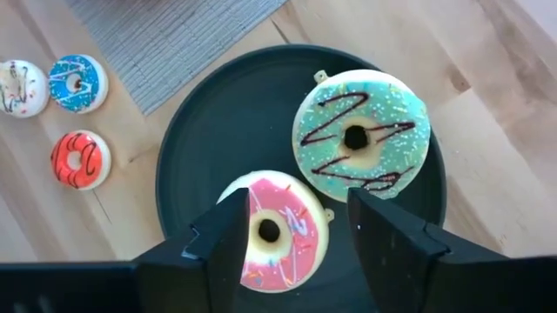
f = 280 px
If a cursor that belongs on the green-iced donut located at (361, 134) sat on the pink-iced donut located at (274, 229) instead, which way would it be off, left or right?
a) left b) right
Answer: a
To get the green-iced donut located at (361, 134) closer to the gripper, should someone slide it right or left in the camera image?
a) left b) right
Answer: a
